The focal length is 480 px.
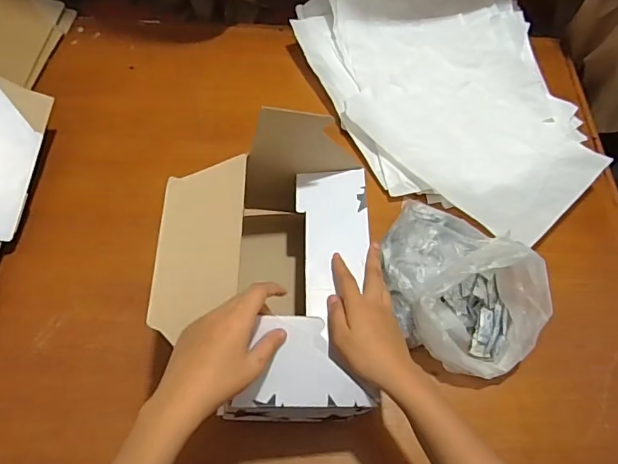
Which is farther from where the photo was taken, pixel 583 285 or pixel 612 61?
pixel 612 61

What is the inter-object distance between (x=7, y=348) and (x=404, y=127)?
0.61 metres

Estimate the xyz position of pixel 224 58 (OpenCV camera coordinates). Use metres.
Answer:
(-0.144, -0.294, 0.812)

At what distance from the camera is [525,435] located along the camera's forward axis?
557mm

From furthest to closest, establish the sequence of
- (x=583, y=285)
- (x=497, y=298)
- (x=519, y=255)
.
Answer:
(x=583, y=285)
(x=497, y=298)
(x=519, y=255)

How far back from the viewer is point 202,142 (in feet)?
2.43

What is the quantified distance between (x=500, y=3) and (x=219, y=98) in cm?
53.2

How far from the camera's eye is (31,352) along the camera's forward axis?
1.884 ft

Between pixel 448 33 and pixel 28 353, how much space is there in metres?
0.80

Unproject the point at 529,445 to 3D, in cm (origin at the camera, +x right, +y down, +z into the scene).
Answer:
(25.4, 24.6, 55.3)

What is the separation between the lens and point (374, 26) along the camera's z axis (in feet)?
2.73

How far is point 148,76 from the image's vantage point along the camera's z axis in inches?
31.21

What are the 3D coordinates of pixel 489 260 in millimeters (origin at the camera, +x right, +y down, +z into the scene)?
(200, 31, 530)

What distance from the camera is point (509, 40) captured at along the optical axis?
82.9 cm

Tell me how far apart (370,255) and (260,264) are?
16.8 centimetres

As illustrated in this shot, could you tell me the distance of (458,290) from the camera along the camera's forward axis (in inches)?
23.14

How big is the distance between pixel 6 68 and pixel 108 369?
515 mm

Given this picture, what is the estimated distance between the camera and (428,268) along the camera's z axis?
1.872 feet

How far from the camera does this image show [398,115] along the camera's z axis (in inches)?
29.19

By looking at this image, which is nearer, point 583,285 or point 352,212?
point 352,212

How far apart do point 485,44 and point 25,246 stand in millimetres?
781

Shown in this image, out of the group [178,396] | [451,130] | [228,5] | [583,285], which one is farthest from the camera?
[228,5]

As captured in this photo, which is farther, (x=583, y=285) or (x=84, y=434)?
(x=583, y=285)
